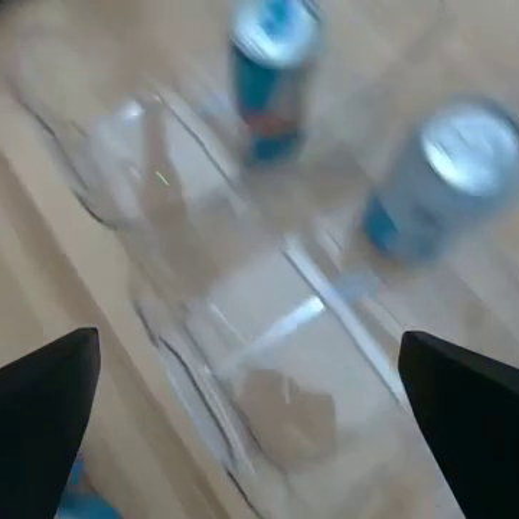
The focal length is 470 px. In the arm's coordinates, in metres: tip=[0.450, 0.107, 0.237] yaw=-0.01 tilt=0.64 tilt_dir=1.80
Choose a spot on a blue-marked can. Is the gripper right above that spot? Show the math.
Blue-marked can: pixel (277, 23)
Going straight down, the gripper lands at: (278, 372)
Error right in the picture ≈ 0.009 m
Error up in the picture ≈ 0.181 m
Picture right, in the arm's axes = (cos(yaw), sin(yaw)) = (cos(-0.01), sin(-0.01)) = (1.000, -0.010)
Picture up, in the arm's axes = (-sin(yaw), cos(yaw)) = (0.010, 1.000)
Move = error right · picture right + error up · picture up = 0.009 · (1.000, -0.010) + 0.181 · (0.010, 1.000) = (0.011, 0.181) m
Target = tip + move = (0.450, 0.107) + (0.011, 0.181) = (0.461, 0.288) m
Length of the move = √(0.011² + 0.181²) = 0.181 m
Lined up (within 0.02 m)? 0.181 ≥ 0.02, so no
